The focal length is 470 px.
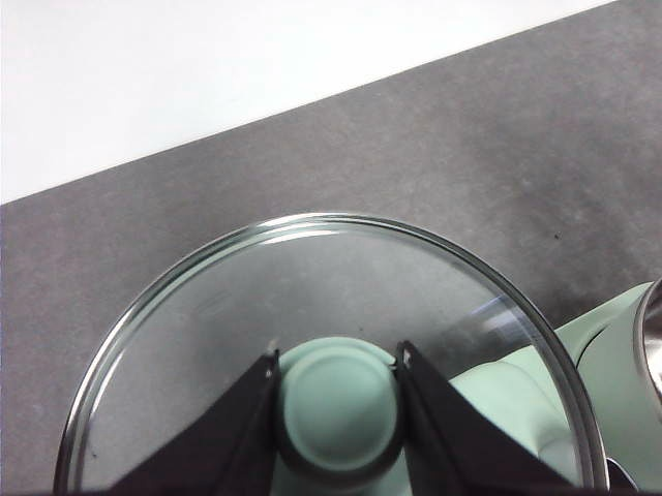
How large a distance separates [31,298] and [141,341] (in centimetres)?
34.8

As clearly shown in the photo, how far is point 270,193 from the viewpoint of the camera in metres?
0.497

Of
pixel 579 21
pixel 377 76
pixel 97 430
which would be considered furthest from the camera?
pixel 579 21

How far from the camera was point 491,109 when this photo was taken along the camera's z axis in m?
0.572

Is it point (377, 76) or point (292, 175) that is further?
point (377, 76)

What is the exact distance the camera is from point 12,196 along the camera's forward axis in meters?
0.477

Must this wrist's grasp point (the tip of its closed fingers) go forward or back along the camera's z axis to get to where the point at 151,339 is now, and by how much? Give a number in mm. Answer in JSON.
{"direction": "forward", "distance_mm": 31}

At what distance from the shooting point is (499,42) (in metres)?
0.644

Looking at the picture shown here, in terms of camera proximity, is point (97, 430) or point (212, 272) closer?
point (97, 430)

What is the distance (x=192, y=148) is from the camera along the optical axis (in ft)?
1.735

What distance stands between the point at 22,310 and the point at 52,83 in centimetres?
20.0

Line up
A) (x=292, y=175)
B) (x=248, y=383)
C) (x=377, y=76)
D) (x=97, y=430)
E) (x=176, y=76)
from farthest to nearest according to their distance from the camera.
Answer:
(x=377, y=76)
(x=292, y=175)
(x=176, y=76)
(x=97, y=430)
(x=248, y=383)

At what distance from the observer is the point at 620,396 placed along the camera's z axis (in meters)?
0.278

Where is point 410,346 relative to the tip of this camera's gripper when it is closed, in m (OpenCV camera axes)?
(0.017, -0.005, -0.007)

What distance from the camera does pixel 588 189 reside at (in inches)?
19.90

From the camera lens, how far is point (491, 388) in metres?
0.306

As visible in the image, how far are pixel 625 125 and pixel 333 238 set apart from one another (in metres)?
0.534

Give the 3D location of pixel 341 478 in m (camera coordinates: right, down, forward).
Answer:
(0.001, 0.046, 0.094)

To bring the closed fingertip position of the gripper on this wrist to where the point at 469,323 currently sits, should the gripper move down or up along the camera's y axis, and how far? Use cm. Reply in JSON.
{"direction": "down", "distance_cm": 3.0}

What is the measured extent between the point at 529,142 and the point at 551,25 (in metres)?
0.243

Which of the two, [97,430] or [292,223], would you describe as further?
[292,223]

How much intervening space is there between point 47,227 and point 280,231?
1.316ft

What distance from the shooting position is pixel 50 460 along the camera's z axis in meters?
0.353

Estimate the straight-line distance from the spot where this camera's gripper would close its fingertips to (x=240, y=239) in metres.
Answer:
0.063

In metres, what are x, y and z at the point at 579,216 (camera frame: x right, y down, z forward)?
(0.248, -0.033, 0.486)

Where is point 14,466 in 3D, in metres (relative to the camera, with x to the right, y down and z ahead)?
(-0.242, 0.163, 0.350)

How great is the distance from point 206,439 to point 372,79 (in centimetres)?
57.4
